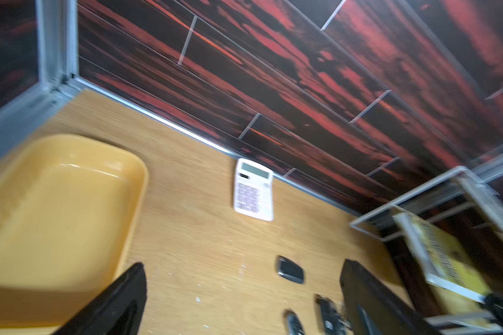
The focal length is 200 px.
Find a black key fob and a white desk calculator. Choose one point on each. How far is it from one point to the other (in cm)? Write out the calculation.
Black key fob: at (289, 270), depth ≈ 47.0 cm
White desk calculator: at (253, 176), depth ≈ 58.5 cm
Difference in the image plane ≈ 20.8 cm
Depth difference = 58.5 − 47.0 = 11.5 cm
Distance = √(difference in the image plane² + depth difference²) = √(20.8² + 11.5²) = 23.8 cm
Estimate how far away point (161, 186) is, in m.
0.442
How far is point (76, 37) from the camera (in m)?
0.423
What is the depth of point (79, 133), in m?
0.416
